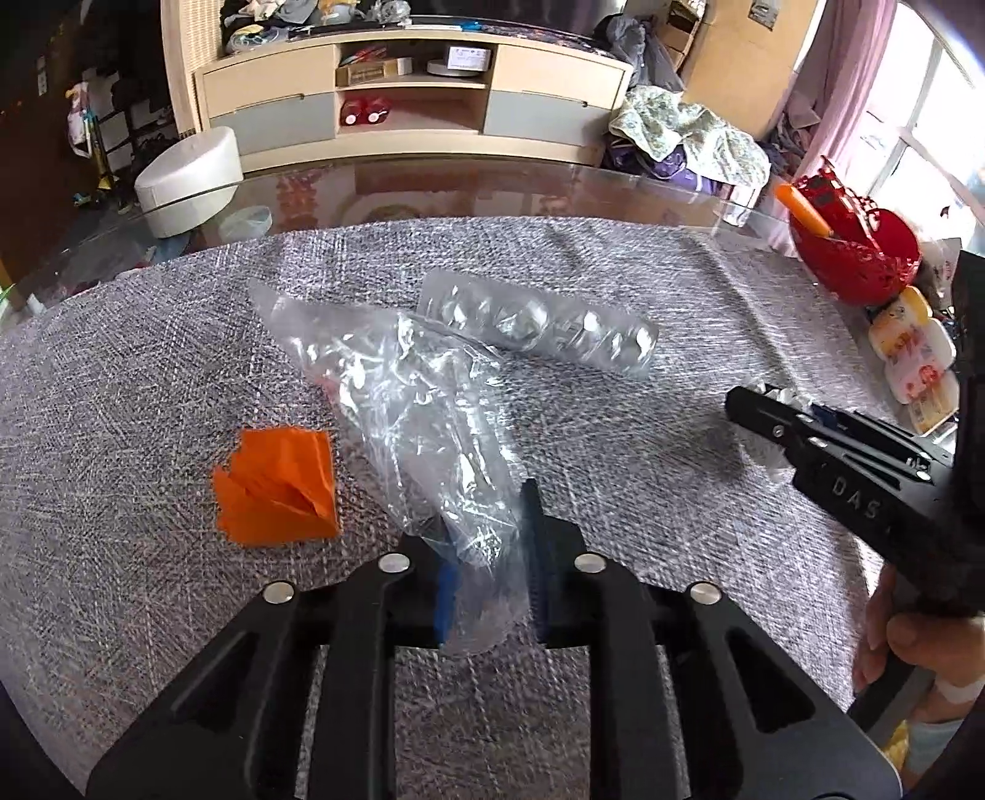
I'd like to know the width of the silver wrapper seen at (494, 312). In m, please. 0.028 meters
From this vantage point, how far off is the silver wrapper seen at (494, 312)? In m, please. 0.163 meters
